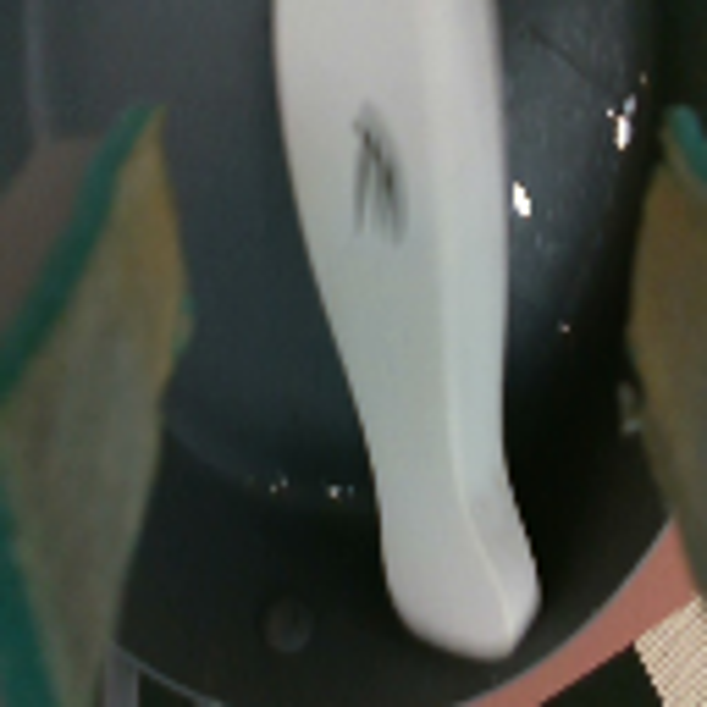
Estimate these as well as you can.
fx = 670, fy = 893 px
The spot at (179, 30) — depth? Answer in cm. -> About 13.9cm
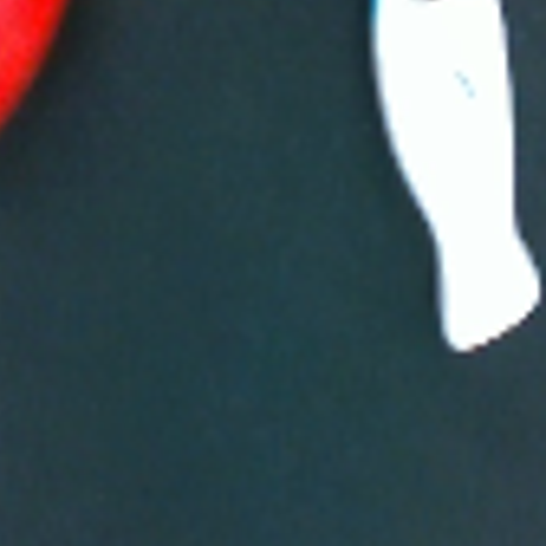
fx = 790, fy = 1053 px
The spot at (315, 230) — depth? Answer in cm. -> About 23.0cm
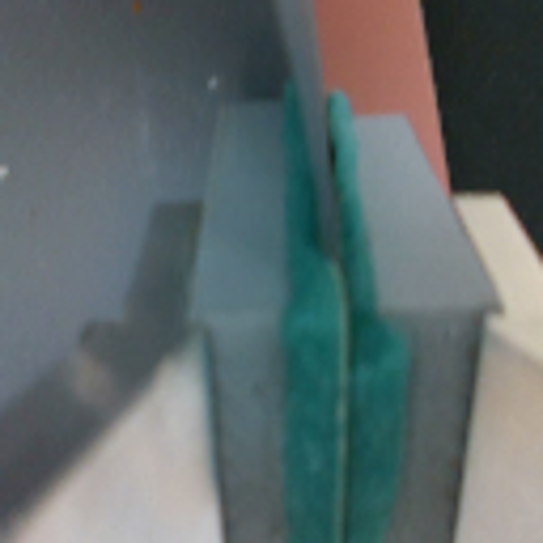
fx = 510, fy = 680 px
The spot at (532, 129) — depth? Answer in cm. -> About 18.4cm
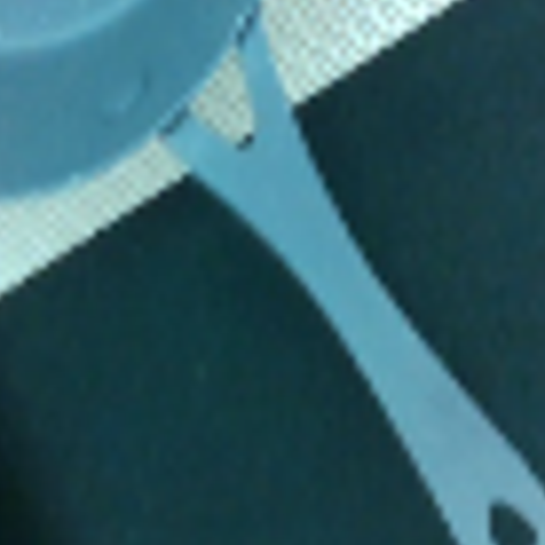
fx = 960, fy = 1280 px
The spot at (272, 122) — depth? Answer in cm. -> About 16.9cm
